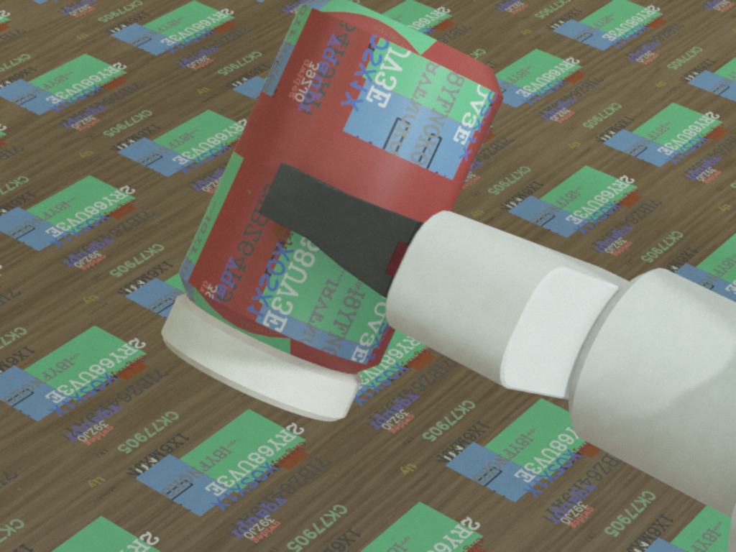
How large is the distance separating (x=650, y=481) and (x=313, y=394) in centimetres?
113.8

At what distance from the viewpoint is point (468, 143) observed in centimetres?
54.8

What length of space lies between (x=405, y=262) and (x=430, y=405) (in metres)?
1.244

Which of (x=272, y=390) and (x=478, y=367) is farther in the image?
(x=272, y=390)

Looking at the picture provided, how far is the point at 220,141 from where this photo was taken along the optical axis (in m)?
2.065

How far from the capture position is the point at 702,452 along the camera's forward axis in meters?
0.486

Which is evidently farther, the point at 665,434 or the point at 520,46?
the point at 520,46

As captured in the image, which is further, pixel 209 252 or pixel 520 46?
pixel 520 46

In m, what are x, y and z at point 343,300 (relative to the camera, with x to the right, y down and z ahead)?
(-0.007, 0.007, 0.540)

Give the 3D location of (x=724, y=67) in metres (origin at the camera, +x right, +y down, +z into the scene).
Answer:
(0.412, -0.241, 2.267)

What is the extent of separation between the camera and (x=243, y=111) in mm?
2119

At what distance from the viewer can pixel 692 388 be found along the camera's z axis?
486 millimetres

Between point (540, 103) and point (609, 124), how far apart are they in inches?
3.24

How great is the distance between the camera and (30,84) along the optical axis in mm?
2140

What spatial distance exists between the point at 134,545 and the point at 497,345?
1.120 meters

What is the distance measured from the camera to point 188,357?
54.8cm

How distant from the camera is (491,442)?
1.679 m
